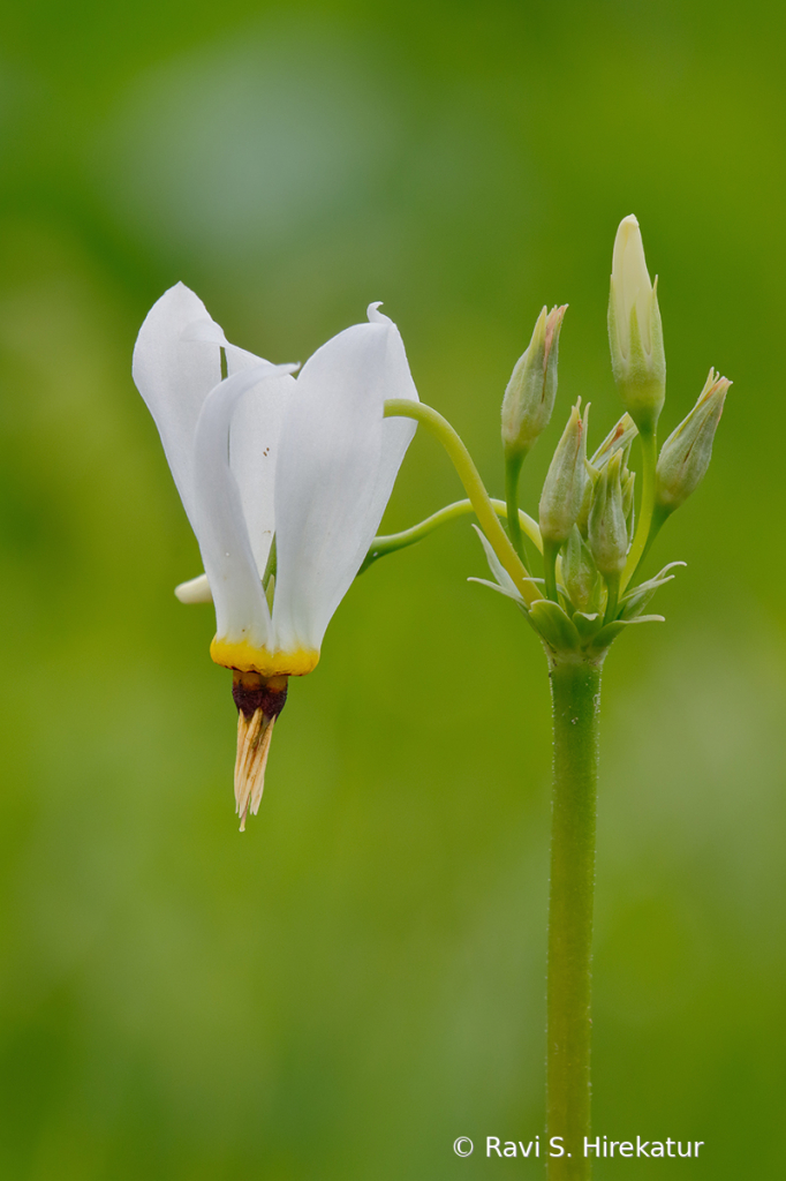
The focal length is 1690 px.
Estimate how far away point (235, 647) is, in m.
0.098
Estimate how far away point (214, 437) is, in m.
0.094
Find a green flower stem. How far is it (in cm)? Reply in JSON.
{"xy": [470, 488], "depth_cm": 9.6}
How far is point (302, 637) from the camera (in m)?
0.098
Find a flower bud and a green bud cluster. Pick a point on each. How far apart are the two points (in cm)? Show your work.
Flower bud: at (635, 330), depth ≈ 10.1 cm
Green bud cluster: at (602, 482), depth ≈ 9.8 cm
Offset across the image ≈ 1.0 cm
Depth offset = 10.1 - 9.8 = 0.3 cm
Total distance = √(offset across the image² + depth offset²) = √(1.0² + 0.3²) = 1.0 cm
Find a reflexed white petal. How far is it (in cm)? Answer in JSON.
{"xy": [335, 475], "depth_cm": 9.4}
